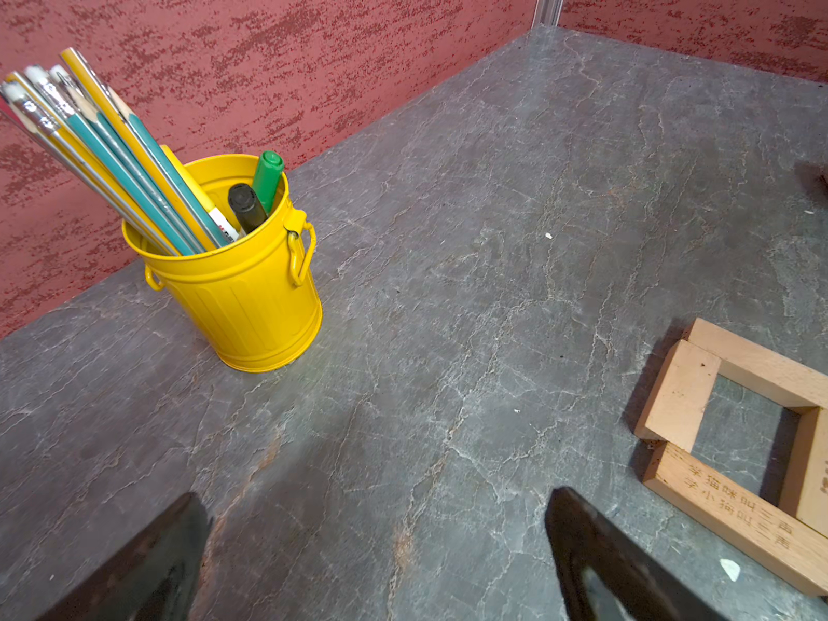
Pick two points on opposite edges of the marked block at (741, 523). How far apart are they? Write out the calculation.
Physical size ≈ 2.7 cm
Endpoints: (729, 542), (759, 497)
Apparent size = √((759 − 729)² + (542 − 497)²) = 54 px
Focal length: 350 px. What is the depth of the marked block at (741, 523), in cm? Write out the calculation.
Distance = focal length × physical size / apparent size = 350 × 2.7 / 54 = 17.5 cm
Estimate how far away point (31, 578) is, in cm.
20.2
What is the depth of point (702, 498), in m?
0.189
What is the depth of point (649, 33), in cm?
56.0
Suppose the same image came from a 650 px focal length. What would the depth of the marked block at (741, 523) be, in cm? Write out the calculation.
Distance = focal length × physical size / apparent size = 650 × 2.7 / 54 = 32.5 cm
